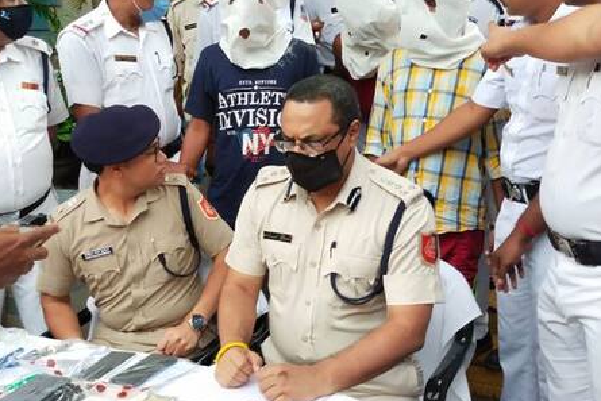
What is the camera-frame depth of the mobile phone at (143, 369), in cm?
188.7
